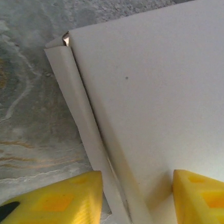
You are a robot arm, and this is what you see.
In the gripper's forward direction, the gap from the tips to the narrow flap strip located at (77, 115) measures 2 cm.
From the hand's current position, the paper box located at (188, 84) is to the right.
To be in line with the narrow flap strip located at (77, 115), the fingertips should slide 3 cm to the left.
Per the wrist feed, pointing the jaws at the paper box located at (188, 84) needs a move up.
Per the wrist feed, pointing the jaws at the narrow flap strip located at (77, 115) needs a move up.
The distance between the camera and the paper box located at (188, 84) comes out to 11 cm.
